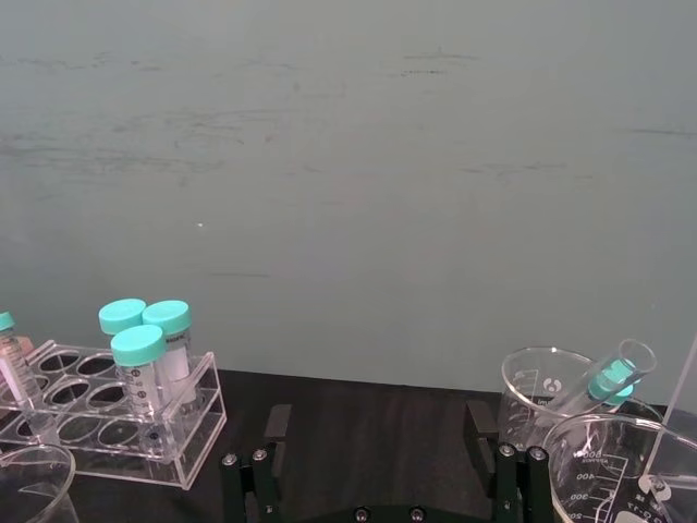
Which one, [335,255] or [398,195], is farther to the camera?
[335,255]

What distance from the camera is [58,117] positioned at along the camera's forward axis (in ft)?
2.124

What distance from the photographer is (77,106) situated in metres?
0.636

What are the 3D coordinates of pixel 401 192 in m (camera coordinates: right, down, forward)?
(0.078, -0.102, 0.623)

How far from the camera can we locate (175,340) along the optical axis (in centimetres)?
32.0

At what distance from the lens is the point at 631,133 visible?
0.551 metres

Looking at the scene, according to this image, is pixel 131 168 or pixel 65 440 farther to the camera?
pixel 131 168

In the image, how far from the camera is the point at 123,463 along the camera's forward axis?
33.2cm

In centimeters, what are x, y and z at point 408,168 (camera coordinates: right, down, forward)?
(8.7, -13.3, 60.7)

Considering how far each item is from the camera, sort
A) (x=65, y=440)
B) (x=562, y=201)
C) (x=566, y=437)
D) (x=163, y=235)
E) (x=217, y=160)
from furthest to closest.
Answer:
(x=163, y=235)
(x=217, y=160)
(x=562, y=201)
(x=65, y=440)
(x=566, y=437)

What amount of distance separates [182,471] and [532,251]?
0.535 m

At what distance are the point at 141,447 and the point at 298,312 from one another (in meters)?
0.422

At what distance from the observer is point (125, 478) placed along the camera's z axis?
0.332m

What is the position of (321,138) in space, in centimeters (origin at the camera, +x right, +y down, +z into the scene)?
(-3.7, -17.5, 60.7)

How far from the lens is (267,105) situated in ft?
1.960

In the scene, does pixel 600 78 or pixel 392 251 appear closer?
pixel 600 78

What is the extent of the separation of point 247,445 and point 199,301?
438 millimetres

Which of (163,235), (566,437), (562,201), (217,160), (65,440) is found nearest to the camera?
(566,437)

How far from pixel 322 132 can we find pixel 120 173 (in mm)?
335

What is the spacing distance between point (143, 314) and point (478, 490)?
29.1 centimetres

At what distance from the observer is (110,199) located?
2.282 ft

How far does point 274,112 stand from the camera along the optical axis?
600 millimetres

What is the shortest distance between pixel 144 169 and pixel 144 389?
0.469m
